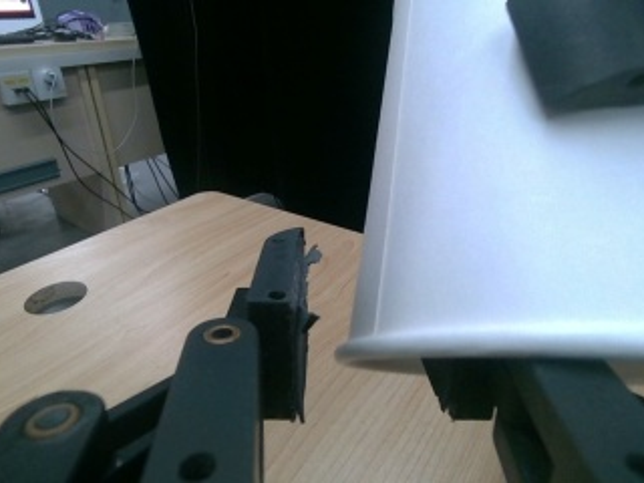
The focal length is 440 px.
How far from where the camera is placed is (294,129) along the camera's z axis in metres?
1.295

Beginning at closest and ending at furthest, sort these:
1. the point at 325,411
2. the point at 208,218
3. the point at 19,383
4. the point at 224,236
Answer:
the point at 325,411 → the point at 19,383 → the point at 224,236 → the point at 208,218

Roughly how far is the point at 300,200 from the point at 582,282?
53.07 inches

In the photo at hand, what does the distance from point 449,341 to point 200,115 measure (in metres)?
1.429

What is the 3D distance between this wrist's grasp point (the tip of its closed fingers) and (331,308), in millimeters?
246

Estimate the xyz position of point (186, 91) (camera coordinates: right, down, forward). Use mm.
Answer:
(-422, -465, 1343)

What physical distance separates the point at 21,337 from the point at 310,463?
0.817 feet

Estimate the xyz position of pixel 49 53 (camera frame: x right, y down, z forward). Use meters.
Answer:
(-0.792, -0.546, 1.240)

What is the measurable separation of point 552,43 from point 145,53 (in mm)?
1472

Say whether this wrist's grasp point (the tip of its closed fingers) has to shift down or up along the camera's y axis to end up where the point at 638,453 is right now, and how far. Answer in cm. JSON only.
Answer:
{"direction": "down", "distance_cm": 1.6}

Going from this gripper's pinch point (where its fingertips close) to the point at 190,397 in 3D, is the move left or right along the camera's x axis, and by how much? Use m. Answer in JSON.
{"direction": "left", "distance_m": 0.025}

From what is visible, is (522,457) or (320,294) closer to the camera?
(522,457)

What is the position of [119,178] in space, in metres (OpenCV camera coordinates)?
(-0.733, -0.229, 1.561)

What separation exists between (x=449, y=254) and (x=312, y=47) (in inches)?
45.43

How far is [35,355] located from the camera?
1.019 feet

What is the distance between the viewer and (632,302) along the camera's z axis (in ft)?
0.232

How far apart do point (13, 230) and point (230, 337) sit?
6.969ft

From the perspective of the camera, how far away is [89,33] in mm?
1425

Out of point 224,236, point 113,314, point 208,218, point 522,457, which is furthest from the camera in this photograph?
point 208,218

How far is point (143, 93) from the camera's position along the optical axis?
1.525 m

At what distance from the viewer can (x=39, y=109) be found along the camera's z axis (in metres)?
1.276

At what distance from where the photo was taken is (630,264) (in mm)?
74

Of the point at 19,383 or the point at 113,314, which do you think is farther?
the point at 113,314

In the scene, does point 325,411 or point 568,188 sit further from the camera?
point 325,411

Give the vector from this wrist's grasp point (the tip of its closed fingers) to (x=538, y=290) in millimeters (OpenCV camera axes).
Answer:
(31, 1, -36)

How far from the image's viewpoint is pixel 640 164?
0.076m

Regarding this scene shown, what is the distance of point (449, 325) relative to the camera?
0.260 ft
